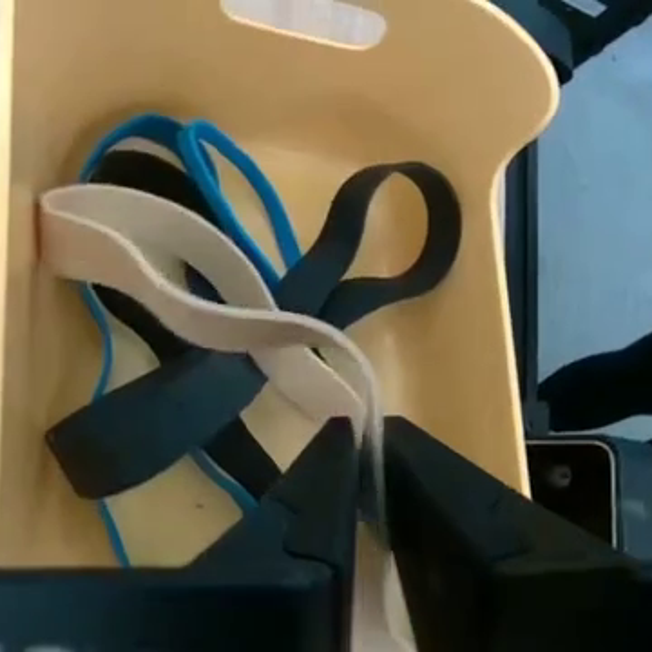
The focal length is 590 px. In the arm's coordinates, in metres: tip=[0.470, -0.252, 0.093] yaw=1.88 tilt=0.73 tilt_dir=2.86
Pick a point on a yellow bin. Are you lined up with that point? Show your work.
Yellow bin: pixel (439, 96)
Where the gripper would land if lowered vertically: (243, 448)
Error right in the picture ~ 0.047 m
Error up in the picture ~ 0.106 m
Picture right, in the arm's axes = (cos(yaw), sin(yaw)) = (cos(1.88), sin(1.88)) = (-0.304, 0.953)
Picture up, in the arm's axes = (-sin(yaw), cos(yaw)) = (-0.953, -0.304)
Move = error right * picture right + error up * picture up = 0.047 * (-0.304, 0.953) + 0.106 * (-0.953, -0.304) = (-0.115, 0.013) m
New position = tip + move = (0.470, -0.252) + (-0.115, 0.013) = (0.355, -0.239) m
Distance to move = sqrt((-0.115)**2 + 0.013**2) = 0.116 m
Lined up (within 0.02 m)? 0.116 >= 0.02, so no
